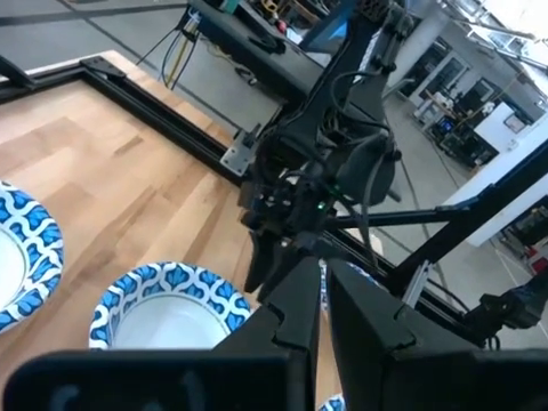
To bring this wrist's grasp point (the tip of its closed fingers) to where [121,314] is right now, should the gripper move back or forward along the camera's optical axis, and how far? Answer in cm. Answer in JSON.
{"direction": "forward", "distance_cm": 29.7}

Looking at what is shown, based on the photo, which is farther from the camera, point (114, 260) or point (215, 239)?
point (215, 239)

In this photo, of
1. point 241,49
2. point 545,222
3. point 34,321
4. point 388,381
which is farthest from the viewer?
point 545,222

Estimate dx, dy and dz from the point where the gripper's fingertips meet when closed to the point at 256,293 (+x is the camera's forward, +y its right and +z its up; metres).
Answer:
(0.445, -0.041, -0.112)

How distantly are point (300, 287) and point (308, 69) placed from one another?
1211 mm

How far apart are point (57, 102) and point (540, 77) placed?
19.067 feet

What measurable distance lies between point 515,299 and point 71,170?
937 mm

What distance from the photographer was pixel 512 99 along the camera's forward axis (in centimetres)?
492.9

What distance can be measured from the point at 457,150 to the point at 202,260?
5.622 m

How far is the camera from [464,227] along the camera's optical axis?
2.455 feet

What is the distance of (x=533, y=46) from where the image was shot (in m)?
4.596

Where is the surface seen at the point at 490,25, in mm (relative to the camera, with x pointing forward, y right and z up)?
(4751, 2868, 2384)

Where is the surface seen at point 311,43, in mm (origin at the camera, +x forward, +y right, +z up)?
(1147, 116, 502)

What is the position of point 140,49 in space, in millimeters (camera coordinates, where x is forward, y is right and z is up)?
(3106, -1098, 1291)

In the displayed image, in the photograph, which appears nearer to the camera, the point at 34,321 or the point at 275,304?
the point at 275,304

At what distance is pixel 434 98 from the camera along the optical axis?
5.290 meters

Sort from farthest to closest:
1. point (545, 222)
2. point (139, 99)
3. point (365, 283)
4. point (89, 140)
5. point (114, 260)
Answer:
point (545, 222) > point (139, 99) > point (89, 140) > point (114, 260) > point (365, 283)

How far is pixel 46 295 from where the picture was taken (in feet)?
1.201

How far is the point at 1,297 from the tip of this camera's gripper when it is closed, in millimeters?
399

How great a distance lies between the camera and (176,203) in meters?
0.623

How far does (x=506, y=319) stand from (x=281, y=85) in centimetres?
84.5

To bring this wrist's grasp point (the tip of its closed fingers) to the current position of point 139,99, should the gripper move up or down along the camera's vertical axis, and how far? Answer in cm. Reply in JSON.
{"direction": "up", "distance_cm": 23.7}

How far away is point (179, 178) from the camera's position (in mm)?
674

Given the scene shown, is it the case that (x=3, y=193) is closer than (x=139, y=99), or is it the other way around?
(x=3, y=193)

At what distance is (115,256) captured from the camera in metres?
0.488

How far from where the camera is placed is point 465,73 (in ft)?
16.530

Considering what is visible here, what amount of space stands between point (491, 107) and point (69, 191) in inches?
227.33
